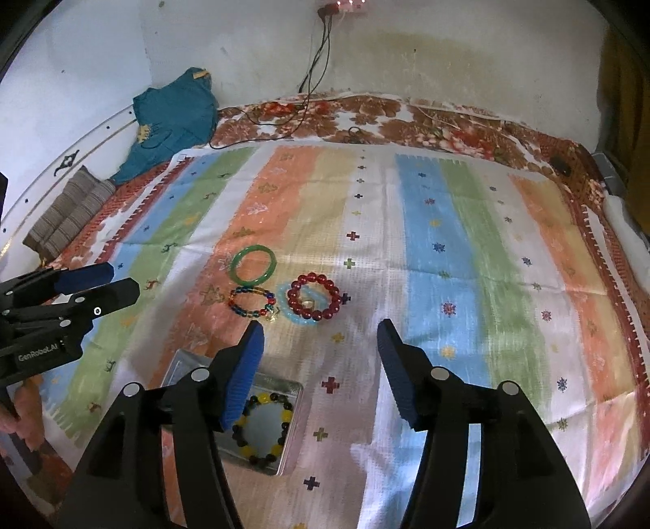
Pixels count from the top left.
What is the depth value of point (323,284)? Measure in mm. 342
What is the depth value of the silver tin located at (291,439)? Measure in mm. 181
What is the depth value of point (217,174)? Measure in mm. 571
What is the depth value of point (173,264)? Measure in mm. 383
